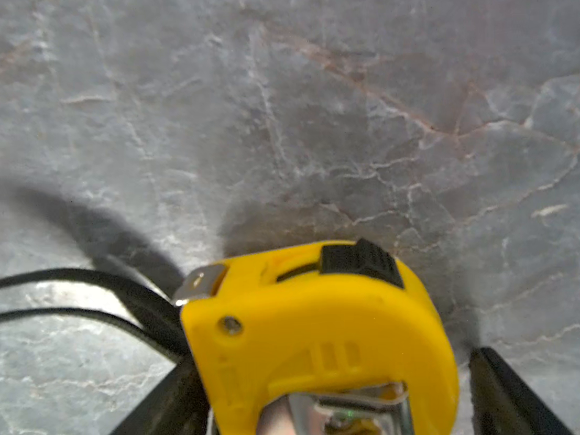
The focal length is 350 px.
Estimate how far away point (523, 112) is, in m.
0.082
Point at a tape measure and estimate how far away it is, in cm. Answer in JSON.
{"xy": [321, 348], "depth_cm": 7.0}
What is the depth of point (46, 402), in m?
0.100
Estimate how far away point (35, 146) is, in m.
0.082
